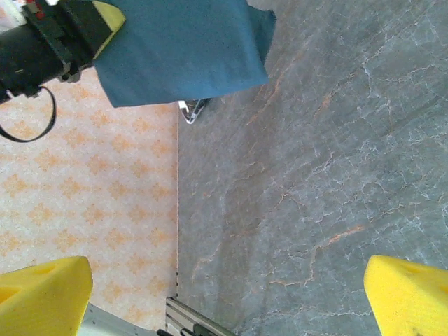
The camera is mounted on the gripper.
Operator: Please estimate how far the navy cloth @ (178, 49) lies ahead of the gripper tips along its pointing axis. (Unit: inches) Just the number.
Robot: 11.5
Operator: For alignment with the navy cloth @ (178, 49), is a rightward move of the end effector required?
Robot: no
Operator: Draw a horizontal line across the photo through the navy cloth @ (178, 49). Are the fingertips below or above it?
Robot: below
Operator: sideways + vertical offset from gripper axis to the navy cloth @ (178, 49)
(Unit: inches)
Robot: left: 2.4; up: 2.2
